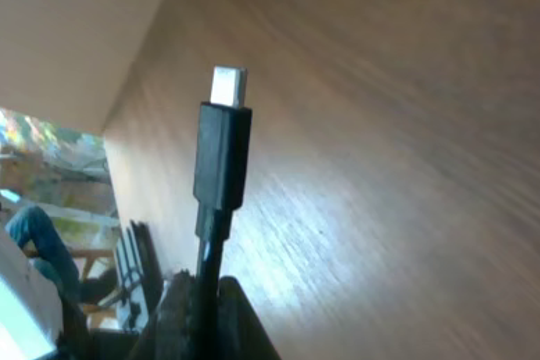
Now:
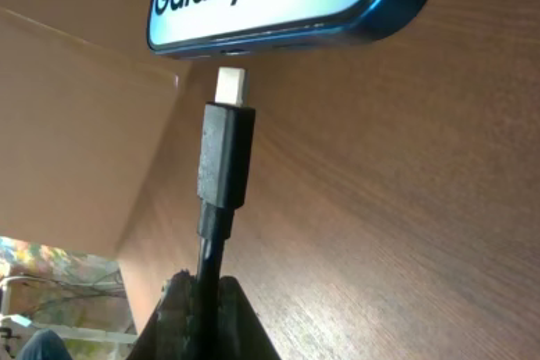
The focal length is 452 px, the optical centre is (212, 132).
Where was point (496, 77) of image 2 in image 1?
out of view
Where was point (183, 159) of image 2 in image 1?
[176, 38]
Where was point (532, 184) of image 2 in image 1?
[537, 59]
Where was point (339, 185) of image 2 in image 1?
[332, 63]
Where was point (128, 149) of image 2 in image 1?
[120, 25]
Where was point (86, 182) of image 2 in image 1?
[75, 56]
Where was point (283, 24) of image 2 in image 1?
moved
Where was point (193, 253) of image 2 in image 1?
[177, 131]
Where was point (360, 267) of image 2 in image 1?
[341, 143]
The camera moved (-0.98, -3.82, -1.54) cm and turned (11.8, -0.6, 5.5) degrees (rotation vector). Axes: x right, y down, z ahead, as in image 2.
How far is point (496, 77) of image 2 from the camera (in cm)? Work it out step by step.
In image 1: out of view, so can't triangulate
Depth ≈ 31.7 cm
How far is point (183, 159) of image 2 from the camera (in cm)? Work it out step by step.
In image 1: (176, 38)
Lens distortion: small
Without the rotation = (176, 38) rotated by (-11.8, 0.6, -5.5) degrees = (177, 136)
Parallax in y = 136 − 159 = -23 px
Pixels from centre = 136 − 132 = 4 px
Depth = (focal length × move down − pixels from centre × move ahead) ÷ parallax = (452 × (-3.82) − 4 × (-1.54)) ÷ (-23) = (-1726.64 − (-6.16)) ÷ (-23) = -1720.48 ÷ (-23) = 74.8 cm
